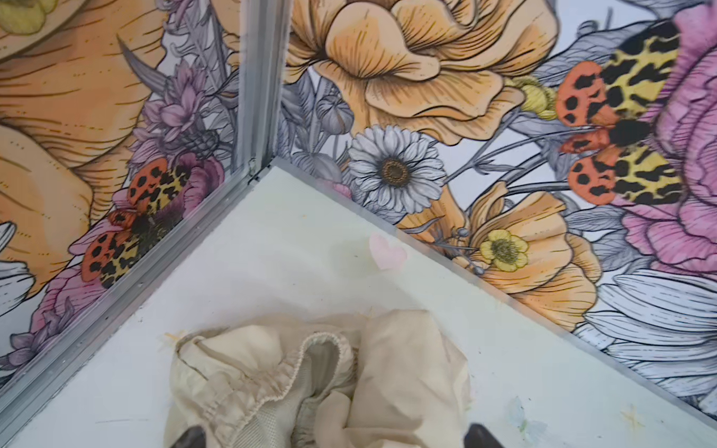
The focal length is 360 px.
Q1. From the camera's viewpoint, is point (169, 255) closer in than point (661, 38)?
A1. No.

Q2. Let me know whether the cloth at (390, 379) is farther from the camera than 10 cm.
A2. Yes.

Q3. How much distance separates the camera from point (282, 339)? In cm, please. A rough figure will do.
A3. Approx. 29 cm.

Q4. Say the depth of point (210, 46). In cm, please. A rough figure will do.
A4. Approx. 35 cm.

